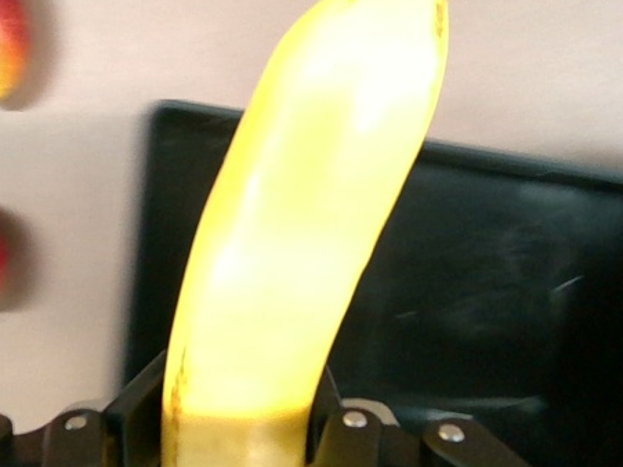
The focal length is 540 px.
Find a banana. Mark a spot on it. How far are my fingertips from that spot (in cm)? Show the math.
Where the fingertips would meet: at (238, 393), depth: about 16.4 cm
Banana: at (330, 133), depth: about 10.4 cm
Forward = object depth - fingertip depth = 10.4 - 16.4 = -6.0 cm
Right of the fingertips: about 2.2 cm
Down from the fingertips: about -7.3 cm
Distance = sqrt(forward^2 + right^2 + down^2) = sqrt((-6.0)^2 + 2.2^2 + (-7.3)^2) = 9.7 cm
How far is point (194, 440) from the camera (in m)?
0.121
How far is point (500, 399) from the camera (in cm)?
36.3
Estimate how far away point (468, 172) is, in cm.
34.3
